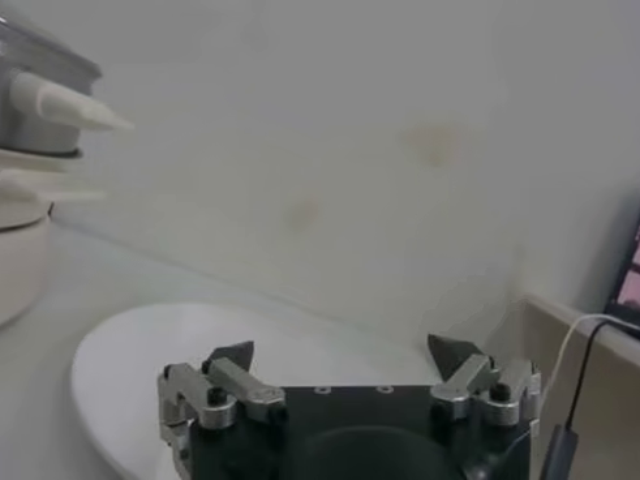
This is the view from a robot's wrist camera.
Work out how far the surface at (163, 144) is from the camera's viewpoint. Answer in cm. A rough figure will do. 64 centimetres
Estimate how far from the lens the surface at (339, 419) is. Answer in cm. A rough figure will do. 14 centimetres
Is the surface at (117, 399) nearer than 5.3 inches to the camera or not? no
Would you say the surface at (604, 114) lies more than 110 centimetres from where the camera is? no
